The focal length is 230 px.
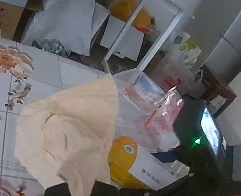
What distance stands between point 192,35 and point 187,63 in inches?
22.07

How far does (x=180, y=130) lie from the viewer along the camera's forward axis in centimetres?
23.5

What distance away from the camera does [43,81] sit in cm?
39.1

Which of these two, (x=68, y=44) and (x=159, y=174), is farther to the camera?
(x=68, y=44)

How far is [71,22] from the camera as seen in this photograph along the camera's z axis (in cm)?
147.7

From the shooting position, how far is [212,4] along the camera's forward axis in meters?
2.17

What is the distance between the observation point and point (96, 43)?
1.98 meters

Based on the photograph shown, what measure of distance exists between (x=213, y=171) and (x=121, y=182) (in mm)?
139

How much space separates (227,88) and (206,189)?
1.78 metres

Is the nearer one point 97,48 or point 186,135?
point 186,135

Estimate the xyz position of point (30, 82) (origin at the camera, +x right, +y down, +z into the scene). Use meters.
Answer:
(-0.152, -0.027, 0.367)

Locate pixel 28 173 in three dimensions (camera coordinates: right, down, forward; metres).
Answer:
(-0.105, 0.088, 0.238)

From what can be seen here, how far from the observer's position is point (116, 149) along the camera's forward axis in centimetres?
31.4

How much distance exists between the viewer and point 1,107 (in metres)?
0.29

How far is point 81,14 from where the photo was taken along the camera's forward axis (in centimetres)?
150.7

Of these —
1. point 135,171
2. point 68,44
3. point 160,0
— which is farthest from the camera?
point 68,44

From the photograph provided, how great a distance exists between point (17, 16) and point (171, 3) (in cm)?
81.9
